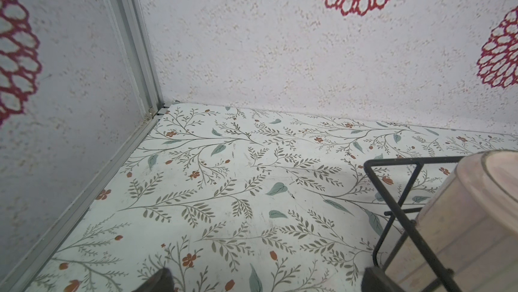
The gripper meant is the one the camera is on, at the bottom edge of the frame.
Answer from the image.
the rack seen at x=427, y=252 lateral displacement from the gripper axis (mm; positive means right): 78
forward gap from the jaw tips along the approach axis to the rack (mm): 8
